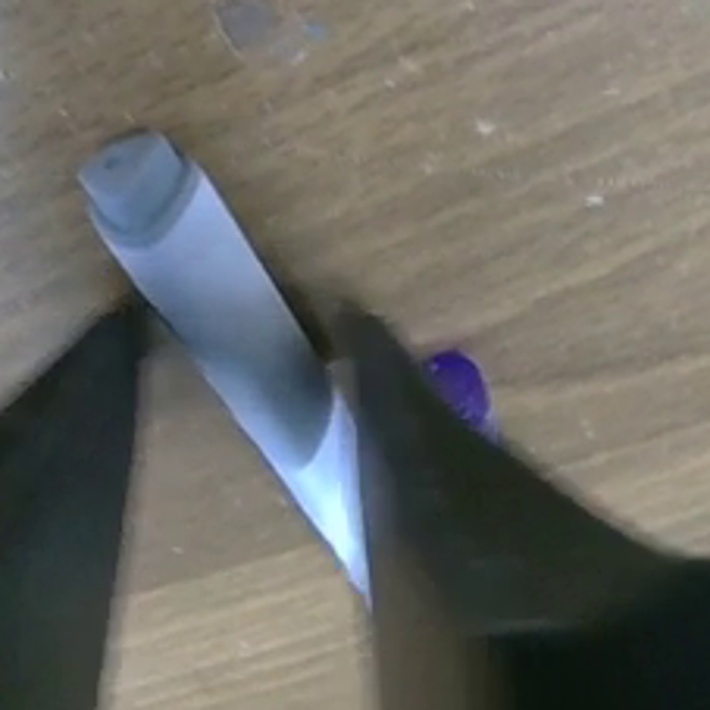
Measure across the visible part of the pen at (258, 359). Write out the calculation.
True size ≈ 1.3 cm
Opposite edges: (214, 391), (301, 330)
Apparent size = √((301 - 214)² + (391 - 330)²) = 106 px
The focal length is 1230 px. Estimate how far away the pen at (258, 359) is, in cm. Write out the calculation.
Depth = focal length × true size / apparent size = 1230 × 1.3 / 106 = 15.1 cm
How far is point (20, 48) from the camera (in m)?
0.127
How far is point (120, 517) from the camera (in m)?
0.123
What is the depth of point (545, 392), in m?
0.162
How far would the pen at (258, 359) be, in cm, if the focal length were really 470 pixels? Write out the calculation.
Depth = focal length × true size / apparent size = 470 × 1.3 / 106 = 5.8 cm
